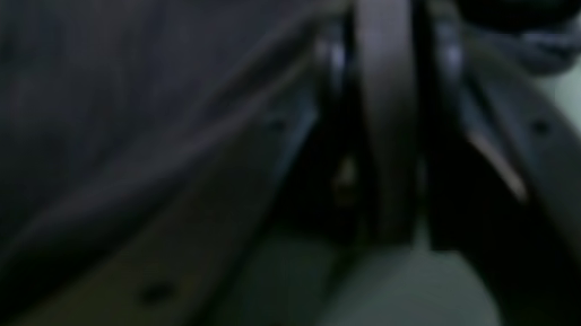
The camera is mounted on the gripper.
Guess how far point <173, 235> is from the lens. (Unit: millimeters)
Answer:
The camera is 72 mm from point <173, 235>.
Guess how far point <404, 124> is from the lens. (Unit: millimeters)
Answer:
The camera is 99 mm from point <404, 124>.
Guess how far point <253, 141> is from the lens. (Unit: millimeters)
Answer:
The camera is 86 mm from point <253, 141>.
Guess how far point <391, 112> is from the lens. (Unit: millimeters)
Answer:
The camera is 99 mm from point <391, 112>.
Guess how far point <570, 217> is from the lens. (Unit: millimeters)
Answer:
The camera is 63 mm from point <570, 217>.
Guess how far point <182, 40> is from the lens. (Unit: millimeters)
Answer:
The camera is 253 mm from point <182, 40>.
